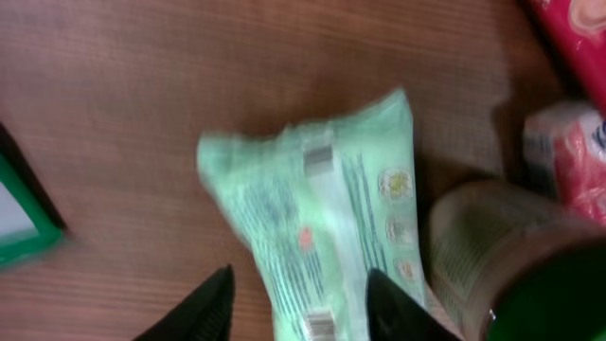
The side of the image the small packet @ (564,131) must move toward to reach the package @ (312,188) is the left.
The vertical direction in the picture that takes the package @ (312,188) to the small packet @ (564,131) is up.
